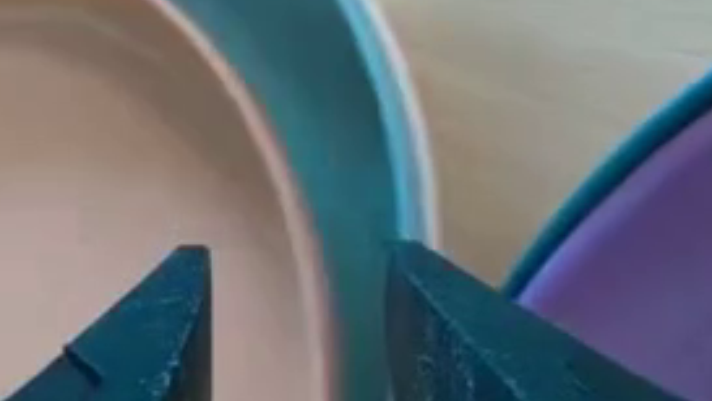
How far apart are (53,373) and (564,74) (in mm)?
111

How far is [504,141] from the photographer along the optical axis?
0.524ft

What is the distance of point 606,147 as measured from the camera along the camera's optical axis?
0.152 meters

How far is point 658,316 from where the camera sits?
117mm

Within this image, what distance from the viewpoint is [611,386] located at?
7.4cm

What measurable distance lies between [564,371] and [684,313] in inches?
1.91

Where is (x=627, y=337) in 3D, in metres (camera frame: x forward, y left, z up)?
(0.117, -0.034, -0.017)

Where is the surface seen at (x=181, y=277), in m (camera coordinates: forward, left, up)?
(0.092, 0.019, -0.008)

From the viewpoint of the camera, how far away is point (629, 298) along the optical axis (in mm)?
113

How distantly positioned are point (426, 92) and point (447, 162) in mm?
14

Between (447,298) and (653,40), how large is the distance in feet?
0.258

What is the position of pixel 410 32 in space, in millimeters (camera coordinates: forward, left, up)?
(166, -10, 33)

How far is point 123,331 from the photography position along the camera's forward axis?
7.7 centimetres

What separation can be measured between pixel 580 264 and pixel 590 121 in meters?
0.052

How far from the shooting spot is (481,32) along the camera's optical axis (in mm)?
160

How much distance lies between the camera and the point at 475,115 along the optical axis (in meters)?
0.161

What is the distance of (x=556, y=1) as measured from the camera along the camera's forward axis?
15.3 cm
